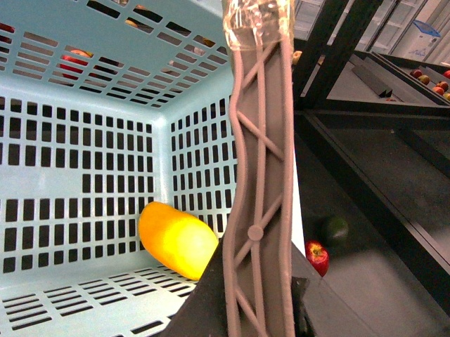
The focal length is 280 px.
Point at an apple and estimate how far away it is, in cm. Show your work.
Position in the image: (318, 256)
Edges: (307, 242), (328, 269)
Size in pixels = √((328 − 307)² + (269 − 242)²) = 34 px
Real size ≈ 6.9 cm
Depth = focal length × real size ÷ size in pixels = 280 × 6.9 ÷ 34 = 56.8 cm
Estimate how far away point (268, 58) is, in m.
0.075
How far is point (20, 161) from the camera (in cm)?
27.6
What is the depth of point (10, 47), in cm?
23.3
